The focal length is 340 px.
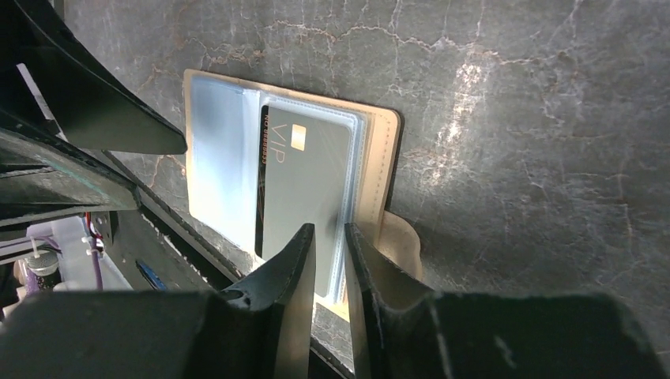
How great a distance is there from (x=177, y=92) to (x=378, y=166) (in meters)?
0.177

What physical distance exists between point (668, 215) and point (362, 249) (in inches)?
3.15

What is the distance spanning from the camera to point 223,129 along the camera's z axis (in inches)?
7.93

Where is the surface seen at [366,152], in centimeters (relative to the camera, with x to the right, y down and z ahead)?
(1.4, -1.5, 13.9)

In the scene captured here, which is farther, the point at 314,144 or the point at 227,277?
the point at 227,277

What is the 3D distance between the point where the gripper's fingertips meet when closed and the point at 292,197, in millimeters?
31

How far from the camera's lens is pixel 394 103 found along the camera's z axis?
0.131 metres

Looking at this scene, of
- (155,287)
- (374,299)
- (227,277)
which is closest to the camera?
(374,299)

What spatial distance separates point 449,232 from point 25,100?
0.232m

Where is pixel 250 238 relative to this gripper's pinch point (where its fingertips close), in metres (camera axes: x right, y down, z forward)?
(-0.048, 0.012, 0.055)

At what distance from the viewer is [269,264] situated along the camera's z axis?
3.81 inches

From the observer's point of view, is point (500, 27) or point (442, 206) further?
point (442, 206)

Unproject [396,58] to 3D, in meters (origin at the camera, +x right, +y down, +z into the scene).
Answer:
(0.023, -0.049, 0.127)

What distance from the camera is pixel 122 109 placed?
0.615 feet

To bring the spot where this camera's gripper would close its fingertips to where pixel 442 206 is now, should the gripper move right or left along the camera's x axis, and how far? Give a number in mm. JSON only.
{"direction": "right", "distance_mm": 42}

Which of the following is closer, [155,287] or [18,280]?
[155,287]

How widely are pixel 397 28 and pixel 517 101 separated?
0.050 m

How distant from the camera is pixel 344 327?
175mm

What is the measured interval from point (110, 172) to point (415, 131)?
134 millimetres

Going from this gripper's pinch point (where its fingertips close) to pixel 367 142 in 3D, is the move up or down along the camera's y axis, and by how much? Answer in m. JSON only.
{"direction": "up", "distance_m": 0.037}

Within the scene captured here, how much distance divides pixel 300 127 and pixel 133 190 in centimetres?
8.2

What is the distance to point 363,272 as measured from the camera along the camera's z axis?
8.9cm

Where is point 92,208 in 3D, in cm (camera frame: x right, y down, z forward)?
(-11.4, 0.8, 16.0)

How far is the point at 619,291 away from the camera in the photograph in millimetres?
96

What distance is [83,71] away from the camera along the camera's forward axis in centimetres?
17.6

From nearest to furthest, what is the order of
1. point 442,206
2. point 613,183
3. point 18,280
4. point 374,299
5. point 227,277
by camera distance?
point 374,299 < point 613,183 < point 442,206 < point 227,277 < point 18,280

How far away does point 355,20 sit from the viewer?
0.442 ft
